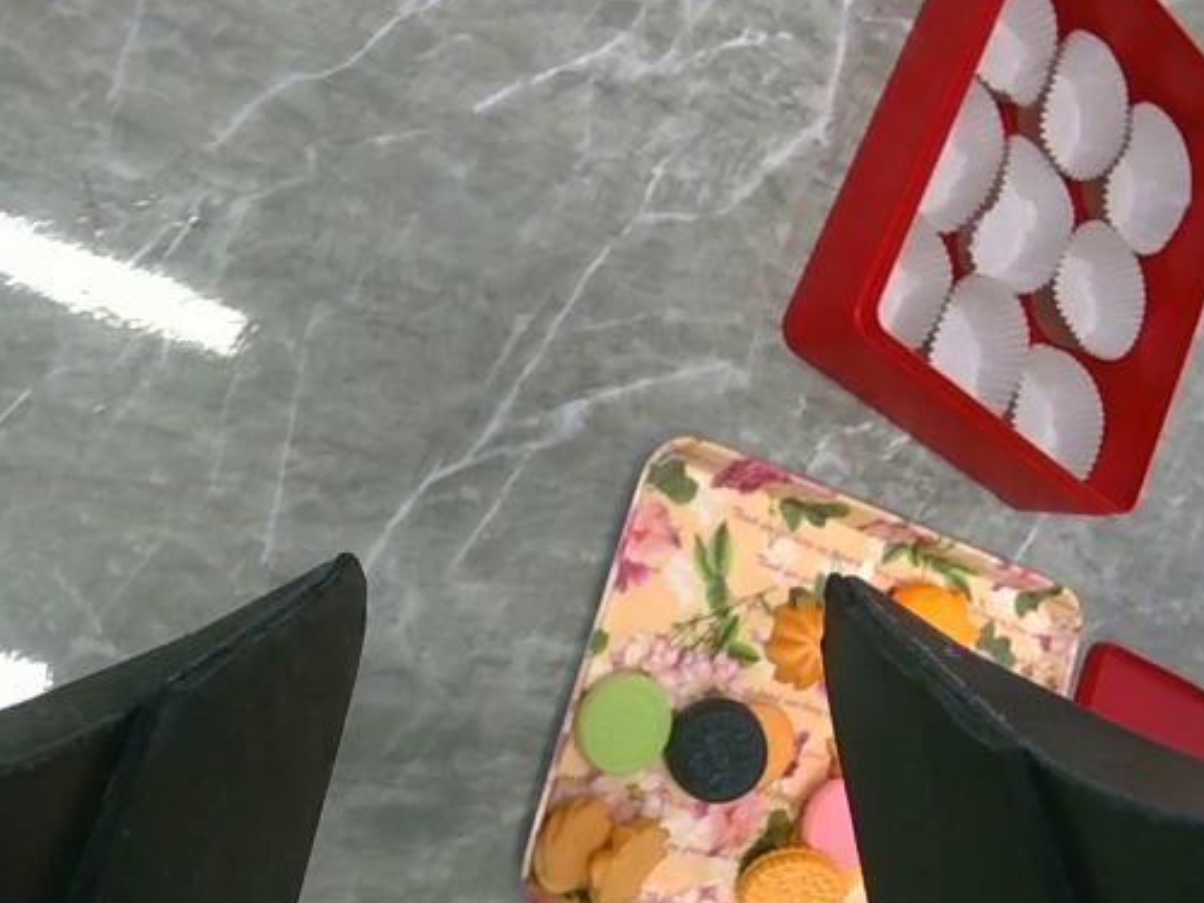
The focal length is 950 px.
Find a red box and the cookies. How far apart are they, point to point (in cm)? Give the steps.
Red box: at (874, 353), depth ≈ 41.4 cm
Cookies: at (710, 747), depth ≈ 41.4 cm
Offset across the image ≈ 18.7 cm
Depth offset = 41.4 − 41.4 = 0.0 cm
Total distance = √(offset across the image² + depth offset²) = √(18.7² + 0.0²) = 18.7 cm
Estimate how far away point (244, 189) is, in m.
0.344
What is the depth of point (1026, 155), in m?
0.494
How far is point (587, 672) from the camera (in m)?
0.404
